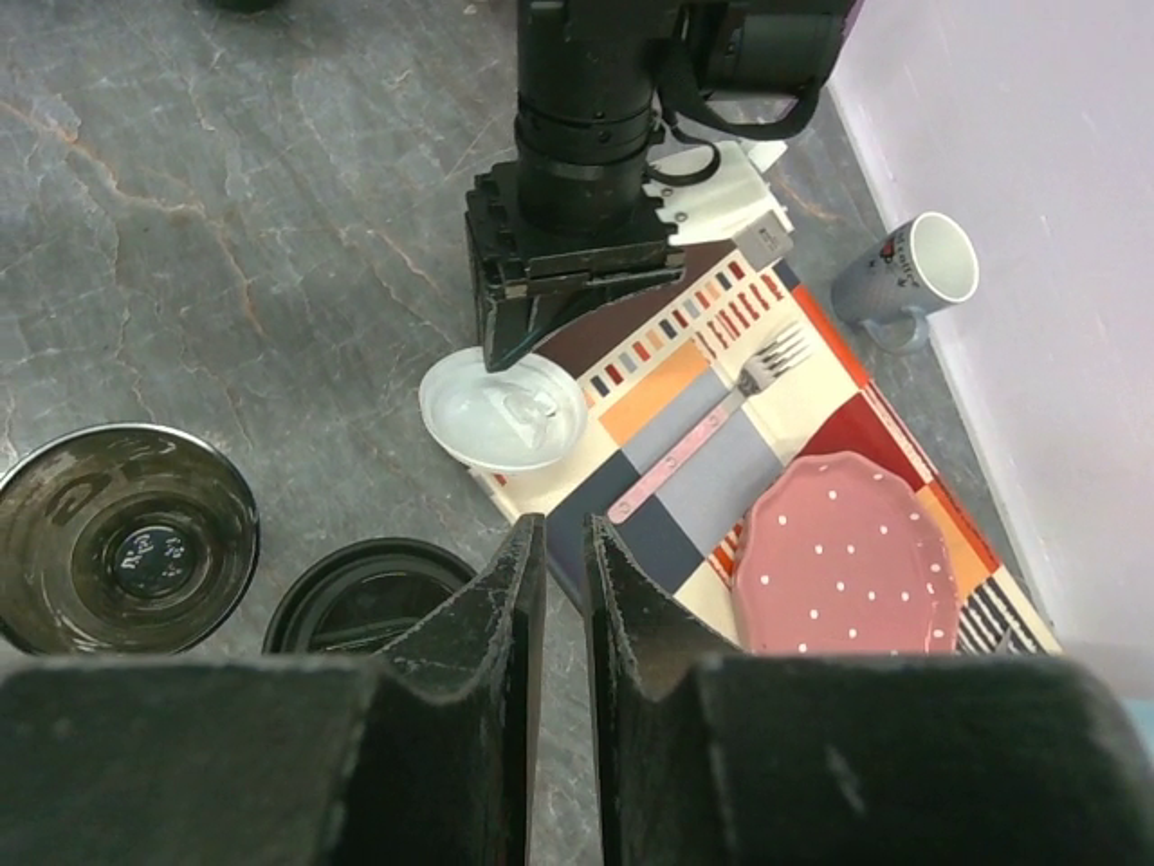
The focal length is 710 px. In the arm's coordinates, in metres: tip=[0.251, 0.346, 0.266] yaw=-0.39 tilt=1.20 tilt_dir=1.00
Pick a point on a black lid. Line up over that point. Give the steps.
Black lid: pixel (370, 590)
Where the gripper would land: (423, 582)
Error right in the image ≈ -0.018 m
Error up in the image ≈ -0.003 m
Image right, in the arm's axes = (cos(yaw), sin(yaw)) = (cos(-0.39), sin(-0.39)) = (0.925, -0.380)
Image up, in the arm's axes = (-sin(yaw), cos(yaw)) = (0.380, 0.925)
Move = error right * image right + error up * image up = -0.018 * (0.925, -0.380) + (-0.003) * (0.380, 0.925) = (-0.018, 0.004) m
Goal = tip + move = (0.251, 0.346) + (-0.018, 0.004) = (0.233, 0.350) m
Distance to move = sqrt((-0.018)^2 + 0.004^2) = 0.018 m
Lined up to begin with (within 0.02 m)? 0.018 < 0.02, so yes
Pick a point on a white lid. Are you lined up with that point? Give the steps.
White lid: pixel (511, 423)
Where the gripper would land: (423, 582)
Error right in the image ≈ 0.071 m
Error up in the image ≈ 0.102 m
Image right, in the arm's axes = (cos(yaw), sin(yaw)) = (cos(-0.39), sin(-0.39)) = (0.925, -0.380)
Image up, in the arm's axes = (-sin(yaw), cos(yaw)) = (0.380, 0.925)
Move = error right * image right + error up * image up = 0.071 * (0.925, -0.380) + 0.102 * (0.380, 0.925) = (0.104, 0.067) m
Goal = tip + move = (0.251, 0.346) + (0.104, 0.067) = (0.355, 0.413) m
Distance to move = sqrt(0.104^2 + 0.067^2) = 0.124 m
Lined up (within 0.02 m)? 0.124 >= 0.02, so no
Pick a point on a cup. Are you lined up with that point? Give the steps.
Cup: pixel (920, 275)
Where the gripper would land: (423, 582)
Error right in the image ≈ 0.339 m
Error up in the image ≈ 0.219 m
Image right, in the arm's axes = (cos(yaw), sin(yaw)) = (cos(-0.39), sin(-0.39)) = (0.925, -0.380)
Image up, in the arm's axes = (-sin(yaw), cos(yaw)) = (0.380, 0.925)
Move = error right * image right + error up * image up = 0.339 * (0.925, -0.380) + 0.219 * (0.380, 0.925) = (0.397, 0.074) m
Goal = tip + move = (0.251, 0.346) + (0.397, 0.074) = (0.648, 0.420) m
Distance to move = sqrt(0.397^2 + 0.074^2) = 0.404 m
Lined up (within 0.02 m)? 0.404 >= 0.02, so no
